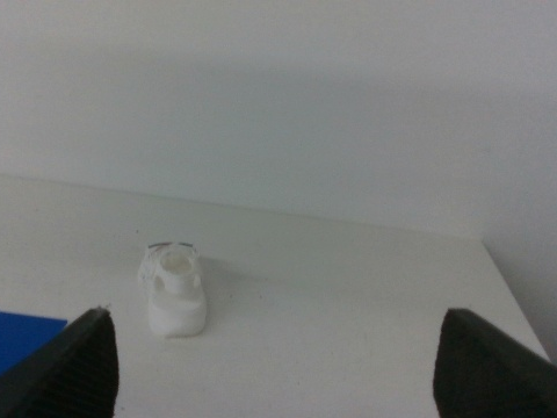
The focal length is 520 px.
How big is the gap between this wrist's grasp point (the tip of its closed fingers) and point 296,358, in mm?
299

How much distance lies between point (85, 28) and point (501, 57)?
45.1 centimetres

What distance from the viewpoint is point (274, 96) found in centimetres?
59.8

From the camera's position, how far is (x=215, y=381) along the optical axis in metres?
0.370

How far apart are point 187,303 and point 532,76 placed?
1.439 ft

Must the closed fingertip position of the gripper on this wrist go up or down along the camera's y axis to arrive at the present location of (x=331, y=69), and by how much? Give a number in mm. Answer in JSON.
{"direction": "up", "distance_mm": 186}

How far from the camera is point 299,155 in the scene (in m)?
0.625

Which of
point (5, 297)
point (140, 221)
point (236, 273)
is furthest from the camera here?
point (140, 221)

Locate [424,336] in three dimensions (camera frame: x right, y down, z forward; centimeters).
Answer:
(12.3, 10.8, 45.7)

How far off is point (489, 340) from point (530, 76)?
0.558 metres

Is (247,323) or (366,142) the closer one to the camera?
(247,323)

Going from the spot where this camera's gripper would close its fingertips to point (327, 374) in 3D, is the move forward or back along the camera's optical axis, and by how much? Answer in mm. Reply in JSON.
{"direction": "forward", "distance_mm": 275}

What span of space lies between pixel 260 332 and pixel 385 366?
0.330 feet

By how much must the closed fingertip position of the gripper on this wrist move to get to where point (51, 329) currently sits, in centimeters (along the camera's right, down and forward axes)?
(-17.5, 6.0, 27.7)

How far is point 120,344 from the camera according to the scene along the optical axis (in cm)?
39.3

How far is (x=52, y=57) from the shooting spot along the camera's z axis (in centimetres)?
58.6

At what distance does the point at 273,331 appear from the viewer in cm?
43.3

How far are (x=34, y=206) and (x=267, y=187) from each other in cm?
27.3

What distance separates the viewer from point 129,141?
2.049ft

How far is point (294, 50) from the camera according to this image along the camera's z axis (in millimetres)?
576

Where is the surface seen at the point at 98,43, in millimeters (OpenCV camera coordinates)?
(-202, -185, 578)

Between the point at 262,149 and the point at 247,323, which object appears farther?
the point at 262,149

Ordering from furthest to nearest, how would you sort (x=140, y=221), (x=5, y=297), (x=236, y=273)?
(x=140, y=221), (x=236, y=273), (x=5, y=297)

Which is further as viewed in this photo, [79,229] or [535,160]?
[535,160]

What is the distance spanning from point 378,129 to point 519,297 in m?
0.291

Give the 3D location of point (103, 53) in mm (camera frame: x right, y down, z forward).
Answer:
(-197, -175, 583)

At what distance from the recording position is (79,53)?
584 millimetres
